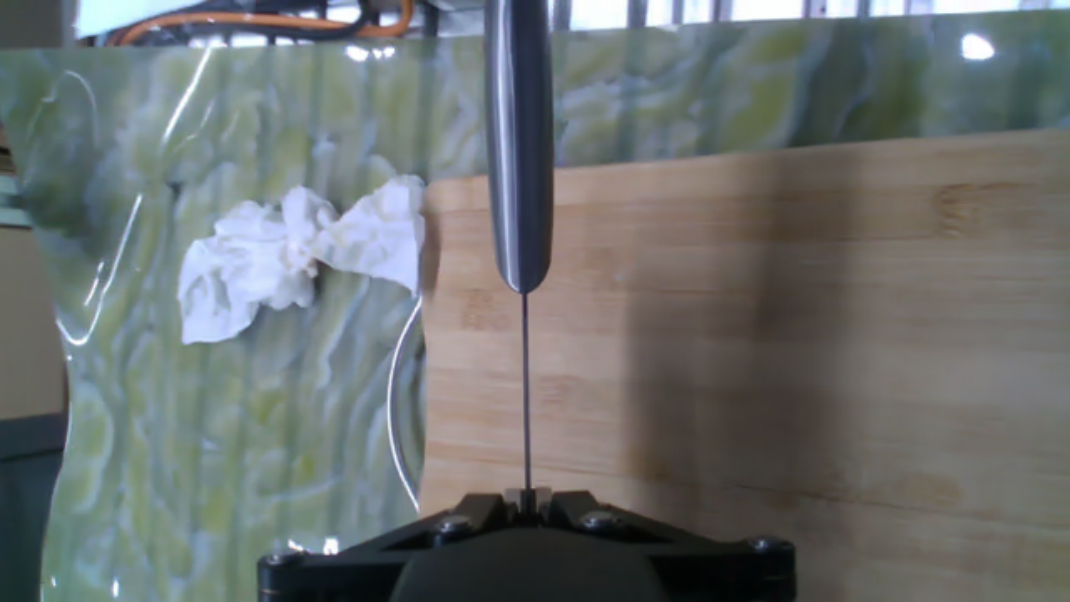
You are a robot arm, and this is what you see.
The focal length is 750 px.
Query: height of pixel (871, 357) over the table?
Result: 2.0 centimeters
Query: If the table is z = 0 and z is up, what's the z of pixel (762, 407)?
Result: 2.0 centimeters
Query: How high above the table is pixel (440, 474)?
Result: 2.0 centimeters
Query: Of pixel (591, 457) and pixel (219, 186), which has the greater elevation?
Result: pixel (591, 457)
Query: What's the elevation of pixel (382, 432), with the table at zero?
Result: 0.0 centimeters
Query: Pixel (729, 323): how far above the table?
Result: 1.9 centimeters
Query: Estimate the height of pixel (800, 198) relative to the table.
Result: 1.9 centimeters
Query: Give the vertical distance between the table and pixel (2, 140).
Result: 6.6 centimeters
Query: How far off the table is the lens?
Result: 33.8 centimeters
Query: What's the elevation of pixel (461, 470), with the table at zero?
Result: 2.0 centimeters
